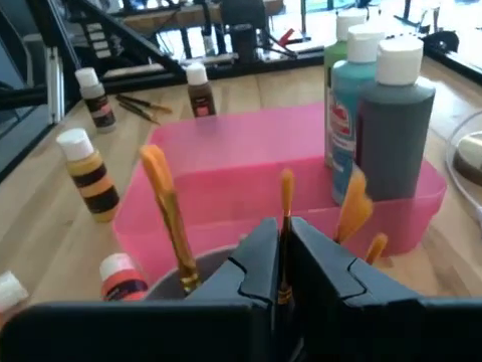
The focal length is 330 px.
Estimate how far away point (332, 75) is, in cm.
26.5
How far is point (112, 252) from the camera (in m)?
0.312
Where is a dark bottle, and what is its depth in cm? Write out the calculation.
Pixel: (397, 96)
Edge pixels: (359, 112), (428, 126)
Size in pixels = √((428 - 359)² + (126 - 112)²) = 70 px
Actual size ≈ 4.5 cm
Depth = focal length × actual size / size in pixels = 330 × 4.5 / 70 = 21.2 cm
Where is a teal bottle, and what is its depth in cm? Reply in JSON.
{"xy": [352, 70], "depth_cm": 24.8}
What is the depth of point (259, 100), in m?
0.577
